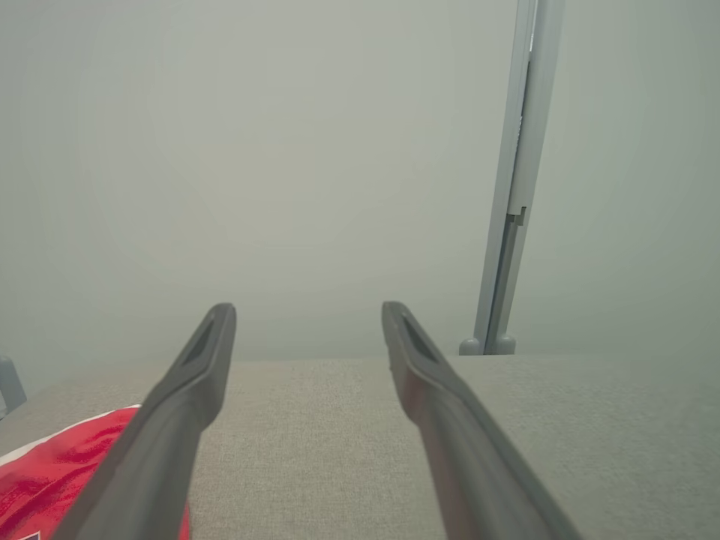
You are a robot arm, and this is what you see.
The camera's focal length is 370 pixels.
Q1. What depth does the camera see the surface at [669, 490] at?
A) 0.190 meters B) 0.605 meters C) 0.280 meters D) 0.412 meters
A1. C)

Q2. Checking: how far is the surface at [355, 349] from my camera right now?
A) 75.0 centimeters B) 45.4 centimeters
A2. A)

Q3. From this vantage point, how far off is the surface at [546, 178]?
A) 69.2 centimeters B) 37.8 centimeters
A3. A)

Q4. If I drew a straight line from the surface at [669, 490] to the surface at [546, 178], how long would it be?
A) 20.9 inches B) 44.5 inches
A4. A)

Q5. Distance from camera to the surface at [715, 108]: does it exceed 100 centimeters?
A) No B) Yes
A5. A)

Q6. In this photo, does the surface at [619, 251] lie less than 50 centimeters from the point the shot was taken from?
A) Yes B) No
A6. B)

